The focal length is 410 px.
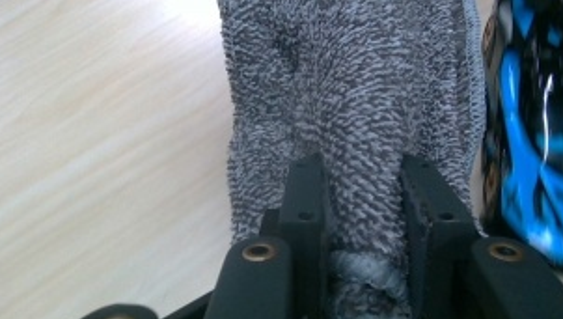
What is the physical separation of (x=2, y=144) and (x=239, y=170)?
0.16 meters

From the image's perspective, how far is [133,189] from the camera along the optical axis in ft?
0.66

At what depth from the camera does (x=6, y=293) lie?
18.3cm

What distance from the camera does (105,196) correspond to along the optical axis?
0.20m

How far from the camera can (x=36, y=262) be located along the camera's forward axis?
0.617 feet

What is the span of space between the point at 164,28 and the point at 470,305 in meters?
0.23

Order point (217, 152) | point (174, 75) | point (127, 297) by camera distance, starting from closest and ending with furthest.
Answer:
point (127, 297) < point (217, 152) < point (174, 75)

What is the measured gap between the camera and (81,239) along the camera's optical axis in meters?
0.19

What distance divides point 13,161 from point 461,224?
220 millimetres

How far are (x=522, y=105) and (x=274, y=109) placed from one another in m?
0.12

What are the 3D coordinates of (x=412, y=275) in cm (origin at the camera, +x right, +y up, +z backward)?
(2.6, -2.3, -7.8)

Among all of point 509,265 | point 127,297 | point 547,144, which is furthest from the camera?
point 127,297

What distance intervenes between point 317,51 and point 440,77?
0.116 feet

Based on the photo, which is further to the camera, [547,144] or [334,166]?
[547,144]

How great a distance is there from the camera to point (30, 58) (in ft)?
0.81

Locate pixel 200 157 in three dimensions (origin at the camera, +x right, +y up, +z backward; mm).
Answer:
(-39, 1, -205)

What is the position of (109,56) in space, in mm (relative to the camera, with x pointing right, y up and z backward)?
(-98, 59, -243)

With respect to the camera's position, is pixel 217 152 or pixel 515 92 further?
pixel 217 152

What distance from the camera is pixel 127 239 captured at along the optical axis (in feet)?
0.62

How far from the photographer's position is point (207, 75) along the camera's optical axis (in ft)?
0.75

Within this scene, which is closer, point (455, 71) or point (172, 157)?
point (455, 71)

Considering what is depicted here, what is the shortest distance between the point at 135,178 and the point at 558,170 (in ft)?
0.62

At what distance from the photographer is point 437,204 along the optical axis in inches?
2.87
